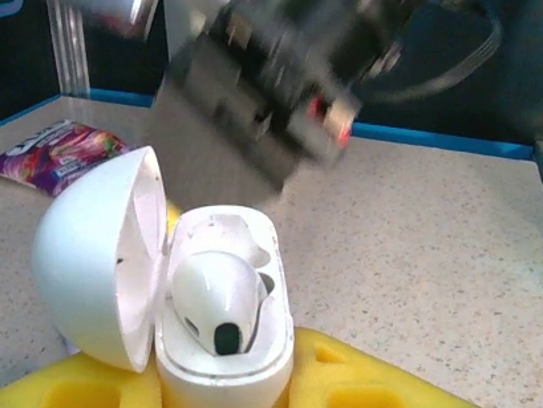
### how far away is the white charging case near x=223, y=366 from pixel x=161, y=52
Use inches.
32.2 inches

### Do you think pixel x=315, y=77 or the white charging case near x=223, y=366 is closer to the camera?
The white charging case near x=223, y=366

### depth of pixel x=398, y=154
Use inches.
25.9 inches

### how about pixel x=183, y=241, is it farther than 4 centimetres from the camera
Yes

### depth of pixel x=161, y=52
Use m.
0.820 metres

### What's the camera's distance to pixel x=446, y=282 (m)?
0.443 metres

